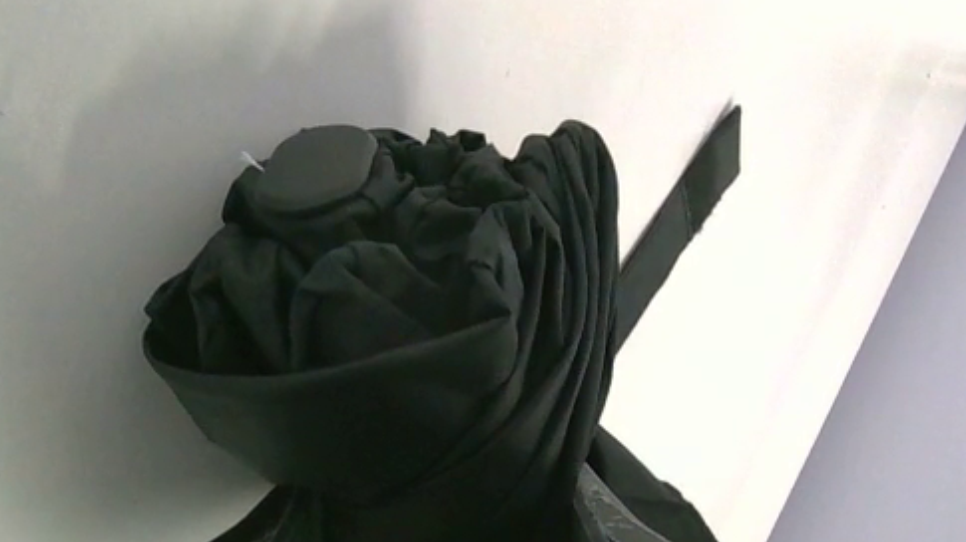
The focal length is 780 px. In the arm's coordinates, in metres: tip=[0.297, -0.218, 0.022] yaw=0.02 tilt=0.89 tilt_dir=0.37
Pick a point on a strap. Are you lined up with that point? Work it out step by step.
Strap: at (710, 174)
Going straight down, the gripper lands at: (351, 422)
Offset right in the picture ≈ 0.167 m
Offset up in the picture ≈ 0.006 m
Picture right, in the arm's axes = (cos(yaw), sin(yaw)) = (cos(0.02), sin(0.02)) = (1.000, 0.020)
Picture up, in the arm's axes = (-sin(yaw), cos(yaw)) = (-0.020, 1.000)
Move = offset right × picture right + offset up × picture up = 0.167 × (1.000, 0.020) + 0.006 × (-0.020, 1.000) = (0.167, 0.009) m
New position = tip + move = (0.297, -0.218) + (0.167, 0.009) = (0.464, -0.209) m
Length of the move = √(0.167² + 0.009²) = 0.167 m
Lined up (within 0.02 m)? 0.167 ≥ 0.02, so no
